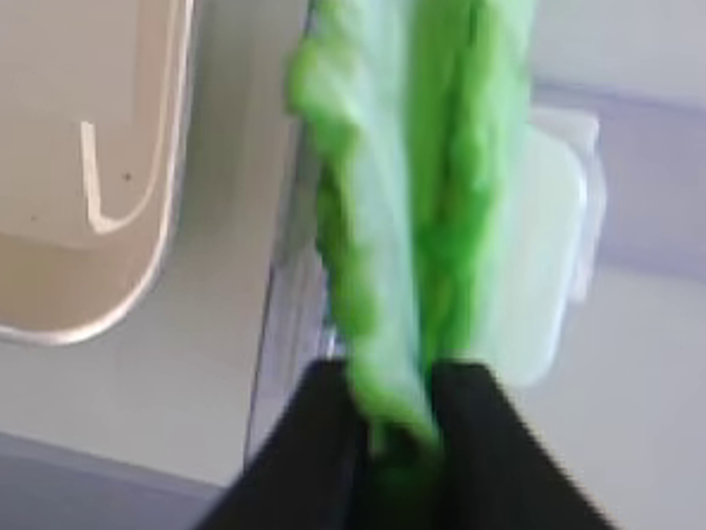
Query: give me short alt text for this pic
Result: blurry lettuce leaf held in a black gripper
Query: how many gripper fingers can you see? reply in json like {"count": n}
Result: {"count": 2}
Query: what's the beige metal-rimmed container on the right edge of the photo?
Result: it's on the left edge, and looks like a tray
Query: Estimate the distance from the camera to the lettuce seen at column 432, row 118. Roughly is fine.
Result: 0.13 metres.
